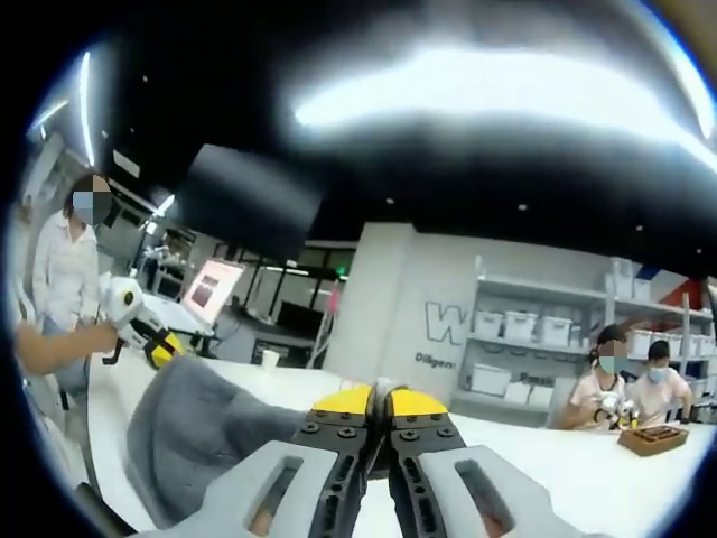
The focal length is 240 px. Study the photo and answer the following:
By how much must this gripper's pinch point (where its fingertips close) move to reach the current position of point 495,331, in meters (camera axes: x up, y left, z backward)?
(-0.444, -1.174, -1.878)

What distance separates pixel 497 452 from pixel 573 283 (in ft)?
8.382

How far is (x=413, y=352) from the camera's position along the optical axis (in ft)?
8.853

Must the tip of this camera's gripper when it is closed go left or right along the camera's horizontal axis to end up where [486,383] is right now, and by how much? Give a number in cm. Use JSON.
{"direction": "right", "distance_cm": 110.8}

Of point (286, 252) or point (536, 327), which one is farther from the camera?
point (536, 327)

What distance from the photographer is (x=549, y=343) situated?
161.6 cm

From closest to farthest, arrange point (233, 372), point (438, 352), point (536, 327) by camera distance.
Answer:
point (233, 372) → point (536, 327) → point (438, 352)

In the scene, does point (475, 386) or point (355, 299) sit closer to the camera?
point (475, 386)

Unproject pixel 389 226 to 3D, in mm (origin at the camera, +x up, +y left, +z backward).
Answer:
(704, -248, -3181)

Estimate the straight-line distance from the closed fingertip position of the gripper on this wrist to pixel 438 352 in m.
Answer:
2.700

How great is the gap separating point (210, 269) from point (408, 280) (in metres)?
2.504

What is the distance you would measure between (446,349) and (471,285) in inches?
32.02

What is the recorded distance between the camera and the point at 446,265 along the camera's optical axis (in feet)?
9.475

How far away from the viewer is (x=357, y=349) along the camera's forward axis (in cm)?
275.6

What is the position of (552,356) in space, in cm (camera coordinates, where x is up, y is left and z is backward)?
(-86.7, -201.2, -195.9)

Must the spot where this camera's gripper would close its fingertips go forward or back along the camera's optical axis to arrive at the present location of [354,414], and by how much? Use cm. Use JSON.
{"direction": "back", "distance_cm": 5.0}

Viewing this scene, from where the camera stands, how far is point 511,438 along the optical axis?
2.093ft

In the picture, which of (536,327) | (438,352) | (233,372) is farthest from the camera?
(438,352)

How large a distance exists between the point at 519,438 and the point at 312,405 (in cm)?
80.4

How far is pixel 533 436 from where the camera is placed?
64.6 cm

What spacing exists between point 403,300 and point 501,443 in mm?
2385

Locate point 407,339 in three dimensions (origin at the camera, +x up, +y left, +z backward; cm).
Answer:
(-72.9, -43.6, -278.6)

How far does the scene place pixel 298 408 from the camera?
61.4cm

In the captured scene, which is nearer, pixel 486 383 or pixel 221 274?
pixel 221 274

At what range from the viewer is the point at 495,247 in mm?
2671

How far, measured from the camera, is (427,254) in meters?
3.041

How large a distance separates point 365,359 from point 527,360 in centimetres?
187.7
